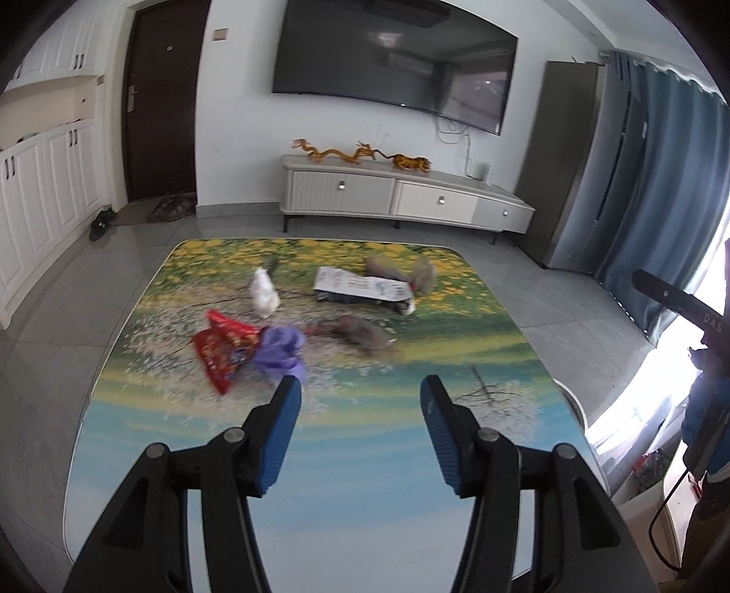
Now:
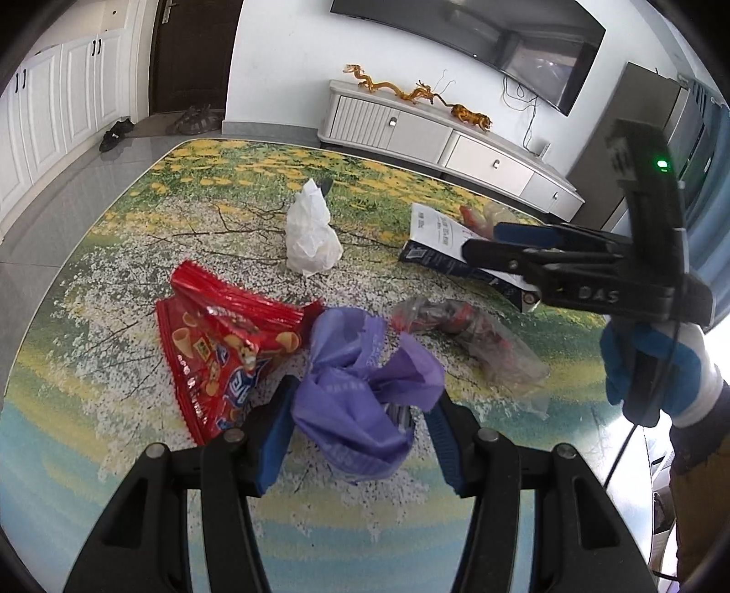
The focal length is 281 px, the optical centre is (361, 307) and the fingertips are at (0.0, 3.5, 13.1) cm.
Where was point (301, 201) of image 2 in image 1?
[255, 281]
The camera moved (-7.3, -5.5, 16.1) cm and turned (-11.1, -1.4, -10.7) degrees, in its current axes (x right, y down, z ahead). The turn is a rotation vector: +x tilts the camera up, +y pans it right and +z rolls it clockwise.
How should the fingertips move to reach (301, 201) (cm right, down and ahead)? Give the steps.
In image 1: (255, 281)
Lens distortion: too large to triangulate
Depth ≈ 15.8 cm
Right of the camera ≈ -3.6 cm
Down from the camera ≈ -6.4 cm
From the fingertips = (right, down, depth) − fingertips = (-3.6, -6.4, 15.8) − (0.0, 3.5, 13.1) = (-3.6, -9.9, 2.7) cm
Between the fingers? no
